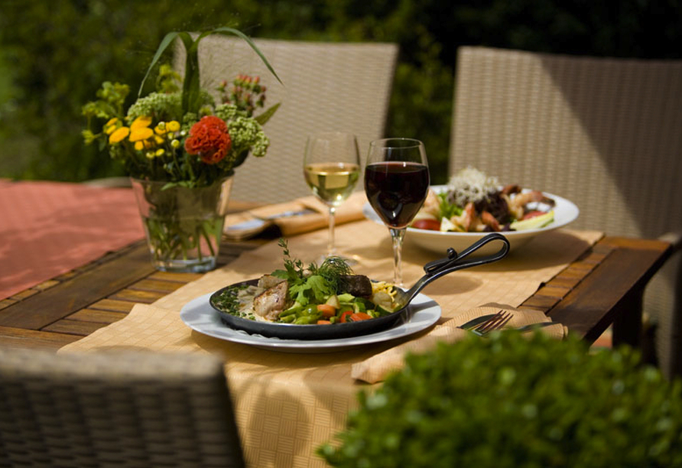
(1) The folded napkin at (446, 335) or pixel (128, 361), farther from camera?
Options: pixel (128, 361) | the folded napkin at (446, 335)
Solution: the folded napkin at (446, 335)
(2) What's farther from the viewpoint: the white ceramic bowl or the white plate at (221, 330)?
Options: the white ceramic bowl | the white plate
Solution: the white ceramic bowl
(3) Let me know whether the flower bouquet is farther from the camera than 0.87 metres.
Options: No | Yes
Solution: Yes
(4) Estimate the real-world distance between the black cast iron skillet at (375, 322) and the white ceramic bowl at (469, 238).
Options: 0.4 metres | 0.2 metres | 0.8 metres | 0.5 metres
Solution: 0.4 metres
(5) Tell me the depth offset from pixel (590, 388) to the black cast iron skillet at (375, 322).
Options: 0.2 metres | 0.4 metres
Solution: 0.4 metres
(6) How far does the camera sit from pixel (89, 307)?
Options: 1.6 metres | 1.1 metres
Solution: 1.6 metres
(7) Give me the range from the camera to pixel (456, 215).
Options: 1.8 metres | 1.3 metres
Solution: 1.8 metres
(8) Please compute the straight-line distance between the flower bouquet at (183, 151) and the folded napkin at (446, 335).
Options: 0.2 metres | 0.3 metres | 0.5 metres | 0.7 metres
Solution: 0.5 metres
